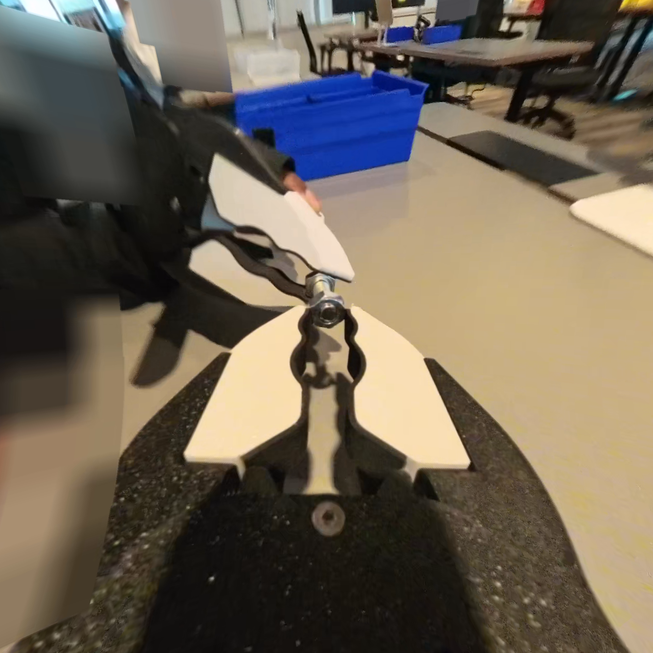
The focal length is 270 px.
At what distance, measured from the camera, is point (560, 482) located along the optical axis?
0.155m

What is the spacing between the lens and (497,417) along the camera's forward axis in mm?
182

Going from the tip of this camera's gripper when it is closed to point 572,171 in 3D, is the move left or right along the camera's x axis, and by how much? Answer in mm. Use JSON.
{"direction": "right", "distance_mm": 365}

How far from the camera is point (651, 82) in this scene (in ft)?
11.207

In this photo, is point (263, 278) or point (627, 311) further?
point (627, 311)

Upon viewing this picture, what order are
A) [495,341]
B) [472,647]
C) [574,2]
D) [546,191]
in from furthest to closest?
[574,2] > [546,191] > [495,341] > [472,647]

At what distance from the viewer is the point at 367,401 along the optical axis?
0.075 metres

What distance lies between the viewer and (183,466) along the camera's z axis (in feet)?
0.197

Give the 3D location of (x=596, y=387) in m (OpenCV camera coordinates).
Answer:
(0.186, 0.042, 0.189)

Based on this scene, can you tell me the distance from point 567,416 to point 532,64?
2.742m

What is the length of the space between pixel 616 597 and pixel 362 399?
165 mm

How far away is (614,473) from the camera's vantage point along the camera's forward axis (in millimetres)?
155

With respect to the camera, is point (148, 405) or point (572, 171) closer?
point (148, 405)

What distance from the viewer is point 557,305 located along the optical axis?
0.240m

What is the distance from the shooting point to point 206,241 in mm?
162

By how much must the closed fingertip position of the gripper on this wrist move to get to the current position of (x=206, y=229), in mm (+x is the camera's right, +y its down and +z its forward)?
(-76, -51, 31)

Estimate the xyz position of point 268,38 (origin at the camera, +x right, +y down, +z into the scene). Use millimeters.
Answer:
(-367, -1834, 1743)

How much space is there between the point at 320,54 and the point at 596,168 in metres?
4.503

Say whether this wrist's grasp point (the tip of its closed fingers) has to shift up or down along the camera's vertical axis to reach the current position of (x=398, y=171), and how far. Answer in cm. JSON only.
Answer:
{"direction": "up", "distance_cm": 25.3}

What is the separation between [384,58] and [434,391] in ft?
13.993

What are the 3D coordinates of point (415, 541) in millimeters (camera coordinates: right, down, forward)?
(15, 36, 46)

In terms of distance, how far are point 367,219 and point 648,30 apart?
4.953m

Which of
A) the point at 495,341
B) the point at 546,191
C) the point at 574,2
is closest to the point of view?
the point at 495,341

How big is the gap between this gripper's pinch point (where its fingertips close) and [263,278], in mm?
44

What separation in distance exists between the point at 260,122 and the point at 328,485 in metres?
0.448

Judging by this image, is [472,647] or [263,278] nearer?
[472,647]

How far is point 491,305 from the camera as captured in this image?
24.8 cm
